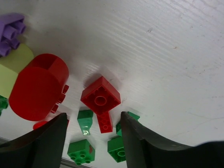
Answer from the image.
lateral delta fingertips to the red square brick near (100, 98)
(in centimeters) 0.7 centimetres to the right
Relative to the hand, does the big red rounded brick near (40, 92) fall on the left or right? Left
How far forward until the jaws are level with the big red rounded brick near (40, 92) (centimeters)? 0.9 centimetres
